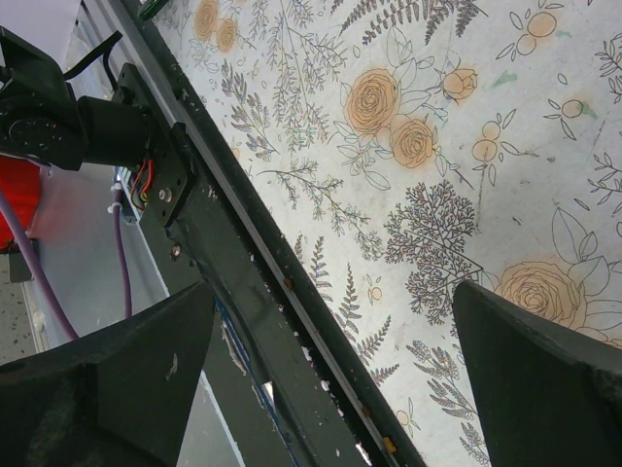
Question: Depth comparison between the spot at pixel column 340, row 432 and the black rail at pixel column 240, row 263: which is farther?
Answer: black rail at pixel column 240, row 263

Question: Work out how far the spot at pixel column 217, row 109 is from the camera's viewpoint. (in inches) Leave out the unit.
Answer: 14.7

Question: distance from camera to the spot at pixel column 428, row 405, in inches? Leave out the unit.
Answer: 9.0

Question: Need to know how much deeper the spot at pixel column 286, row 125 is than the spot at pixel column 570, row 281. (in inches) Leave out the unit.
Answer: 5.1

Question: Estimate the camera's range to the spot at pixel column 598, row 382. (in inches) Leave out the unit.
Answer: 2.5

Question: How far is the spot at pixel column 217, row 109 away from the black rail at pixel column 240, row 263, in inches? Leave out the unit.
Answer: 5.4

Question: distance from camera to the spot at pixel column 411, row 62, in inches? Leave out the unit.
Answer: 9.3

